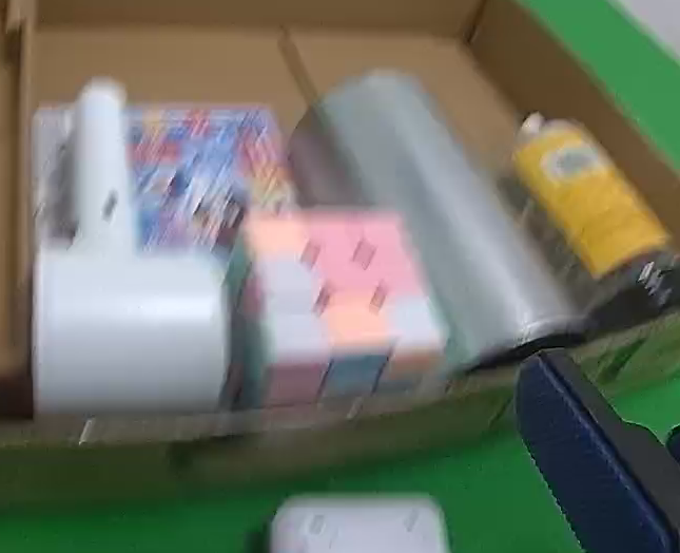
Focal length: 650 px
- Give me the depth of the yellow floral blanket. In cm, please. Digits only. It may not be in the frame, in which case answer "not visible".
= not visible
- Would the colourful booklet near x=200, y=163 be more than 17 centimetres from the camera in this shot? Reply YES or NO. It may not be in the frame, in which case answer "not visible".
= YES
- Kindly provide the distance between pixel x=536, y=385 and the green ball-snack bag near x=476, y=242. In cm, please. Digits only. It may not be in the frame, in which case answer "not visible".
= not visible
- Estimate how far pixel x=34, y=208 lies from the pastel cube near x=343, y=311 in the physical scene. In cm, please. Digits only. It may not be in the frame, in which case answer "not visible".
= 13.8
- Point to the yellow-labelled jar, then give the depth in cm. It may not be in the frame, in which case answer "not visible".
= x=591, y=205, 28.9 centimetres
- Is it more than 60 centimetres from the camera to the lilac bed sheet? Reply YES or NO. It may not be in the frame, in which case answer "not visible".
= not visible
